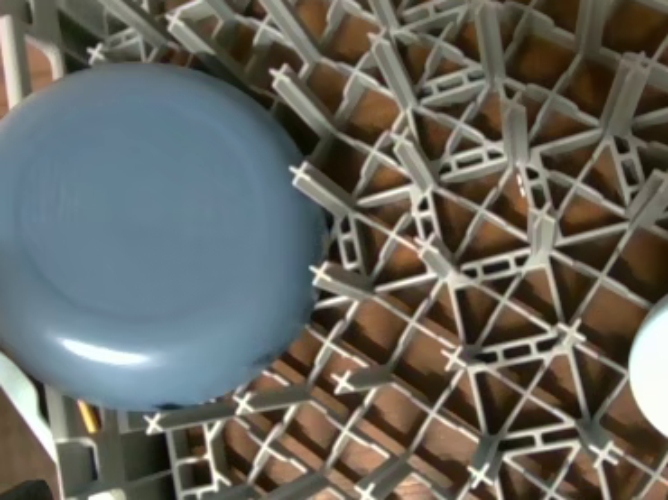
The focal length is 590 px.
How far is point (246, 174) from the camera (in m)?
0.305
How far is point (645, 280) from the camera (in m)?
0.322
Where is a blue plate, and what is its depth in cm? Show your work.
Pixel: (141, 228)
Endpoints: (82, 73), (198, 401)
Size in the image = √((198 - 82)² + (401 - 73)²) = 348 px
True size ≈ 18.5 cm
Distance from the camera = focal length · true size / size in the image = 590 · 18.5 / 348 = 31.4 cm
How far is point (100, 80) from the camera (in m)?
0.309
